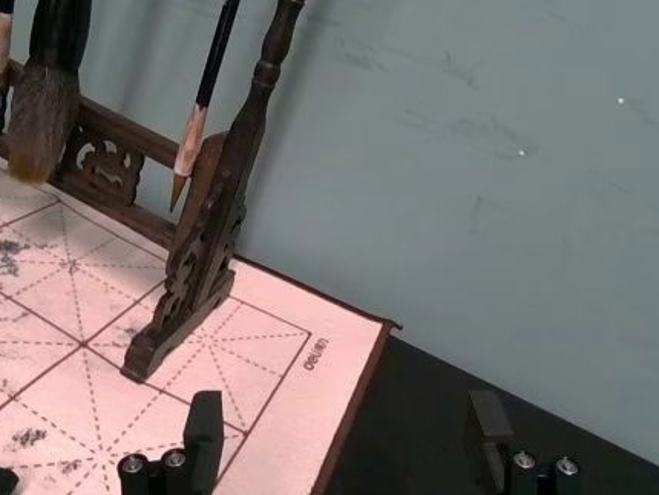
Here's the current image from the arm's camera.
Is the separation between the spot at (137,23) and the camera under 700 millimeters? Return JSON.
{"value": true}

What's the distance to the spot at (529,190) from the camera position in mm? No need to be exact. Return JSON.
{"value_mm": 382}

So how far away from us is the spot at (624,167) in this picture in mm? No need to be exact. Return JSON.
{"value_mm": 362}

